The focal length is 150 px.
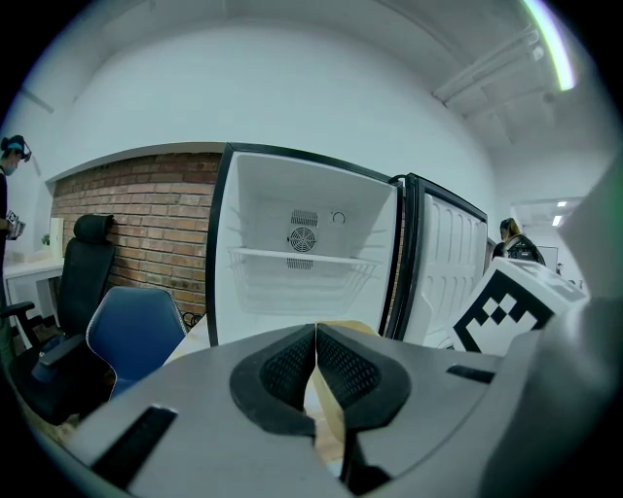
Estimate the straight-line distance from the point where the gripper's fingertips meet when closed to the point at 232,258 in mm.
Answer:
288

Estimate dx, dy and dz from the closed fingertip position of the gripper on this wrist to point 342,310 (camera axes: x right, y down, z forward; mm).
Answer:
(102, 177, 423)

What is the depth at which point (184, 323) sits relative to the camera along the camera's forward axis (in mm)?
411

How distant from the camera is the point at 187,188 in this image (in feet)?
1.851

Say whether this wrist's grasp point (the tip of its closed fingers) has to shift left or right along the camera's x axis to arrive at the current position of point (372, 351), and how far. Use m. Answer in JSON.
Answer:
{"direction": "right", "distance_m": 0.023}

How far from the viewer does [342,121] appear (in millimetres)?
591

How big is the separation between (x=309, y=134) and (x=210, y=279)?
2.236 feet

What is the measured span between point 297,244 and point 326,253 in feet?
0.358

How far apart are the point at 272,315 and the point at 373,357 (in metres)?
0.494

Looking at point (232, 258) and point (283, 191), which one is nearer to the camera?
point (232, 258)

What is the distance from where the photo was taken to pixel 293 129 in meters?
0.541

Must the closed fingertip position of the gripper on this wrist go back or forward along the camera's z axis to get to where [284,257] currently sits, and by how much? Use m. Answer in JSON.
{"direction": "forward", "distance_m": 0.217}

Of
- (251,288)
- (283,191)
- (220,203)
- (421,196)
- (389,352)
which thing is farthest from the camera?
(251,288)

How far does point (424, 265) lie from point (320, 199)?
355 millimetres

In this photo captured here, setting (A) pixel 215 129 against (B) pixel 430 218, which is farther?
(A) pixel 215 129

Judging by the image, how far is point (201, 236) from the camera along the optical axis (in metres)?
0.601

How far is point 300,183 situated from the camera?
14.18 inches

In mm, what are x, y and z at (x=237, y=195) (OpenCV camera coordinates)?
(-170, -124, 294)

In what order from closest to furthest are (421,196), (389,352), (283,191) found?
(389,352) < (421,196) < (283,191)

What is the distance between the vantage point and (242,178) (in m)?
0.297

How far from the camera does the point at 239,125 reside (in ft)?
1.581

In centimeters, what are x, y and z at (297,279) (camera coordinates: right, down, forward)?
(-5.6, 10.3, 50.8)

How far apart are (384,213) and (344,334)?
0.351 metres

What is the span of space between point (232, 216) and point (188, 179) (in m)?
0.594

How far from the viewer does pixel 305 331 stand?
96 millimetres

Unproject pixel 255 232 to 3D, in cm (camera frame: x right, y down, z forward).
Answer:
(-19.1, -5.8, 46.4)

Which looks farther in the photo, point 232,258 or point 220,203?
point 232,258
